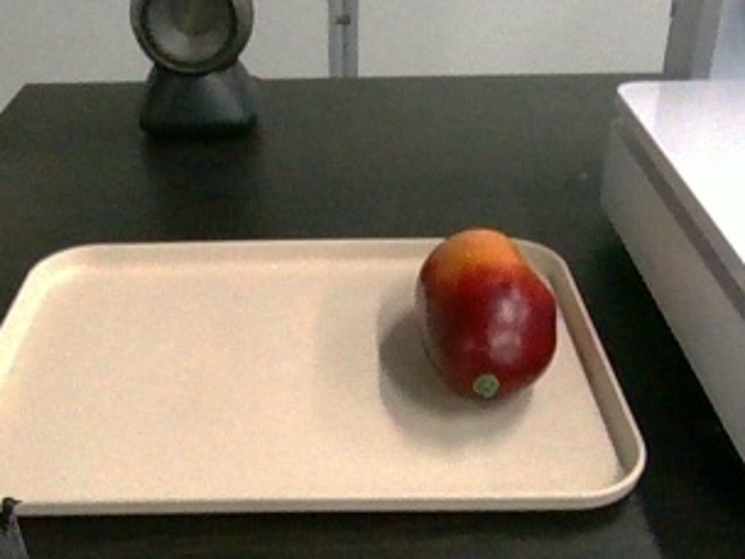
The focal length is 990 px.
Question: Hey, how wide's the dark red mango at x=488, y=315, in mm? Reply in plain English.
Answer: A grasp on the dark red mango at x=488, y=315 requires a jaw opening of about 61mm.

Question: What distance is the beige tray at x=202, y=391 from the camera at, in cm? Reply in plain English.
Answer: Looking through the camera, the beige tray at x=202, y=391 is about 47.3cm away.

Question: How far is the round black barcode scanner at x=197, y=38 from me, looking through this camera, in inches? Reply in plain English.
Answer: The round black barcode scanner at x=197, y=38 appears at a camera distance of 28.9in.

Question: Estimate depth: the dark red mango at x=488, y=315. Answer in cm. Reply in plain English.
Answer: The dark red mango at x=488, y=315 sits 43.0cm from the camera.

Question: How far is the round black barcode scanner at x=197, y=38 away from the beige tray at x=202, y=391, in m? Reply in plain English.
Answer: Between the round black barcode scanner at x=197, y=38 and the beige tray at x=202, y=391, the distance is 0.355m.

